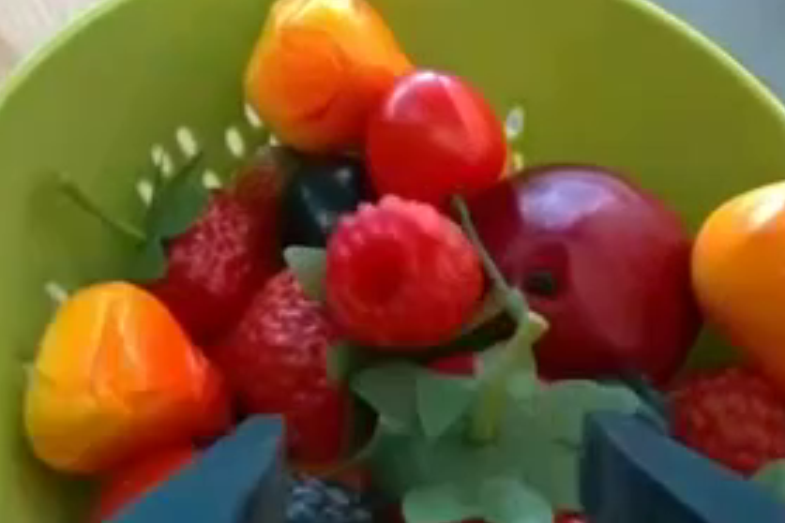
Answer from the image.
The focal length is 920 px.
In the image, which direction should the lime-green colander be nudged to increase its distance from the red raspberry-like fruit at pixel (406, 274), right or left? Answer: right
If you rotated the image a half turn, which side of the red raspberry-like fruit at pixel (406, 274) would the lime-green colander be on, right or left? Answer: left
